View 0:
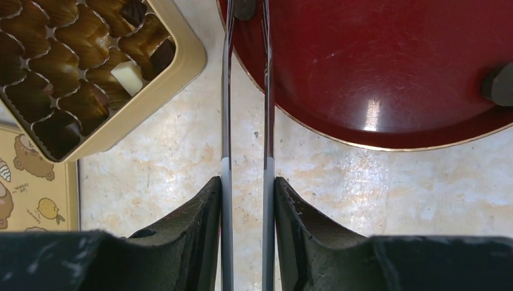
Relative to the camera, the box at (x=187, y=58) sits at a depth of 218 millimetres.
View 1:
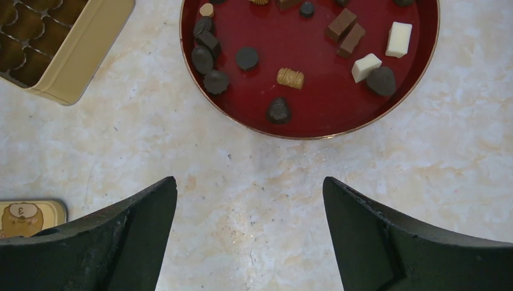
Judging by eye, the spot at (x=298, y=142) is 313 millimetres from the camera.
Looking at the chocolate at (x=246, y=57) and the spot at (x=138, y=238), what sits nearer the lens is the spot at (x=138, y=238).
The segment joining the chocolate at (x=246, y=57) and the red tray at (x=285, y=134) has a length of 104 millimetres.
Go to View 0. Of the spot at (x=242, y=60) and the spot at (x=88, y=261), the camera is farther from the spot at (x=242, y=60).
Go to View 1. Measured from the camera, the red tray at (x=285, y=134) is 299 millimetres away.
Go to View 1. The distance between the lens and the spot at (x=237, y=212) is 309 millimetres.
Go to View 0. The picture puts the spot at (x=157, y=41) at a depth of 246 millimetres.
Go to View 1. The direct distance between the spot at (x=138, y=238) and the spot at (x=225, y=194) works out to 216 millimetres.
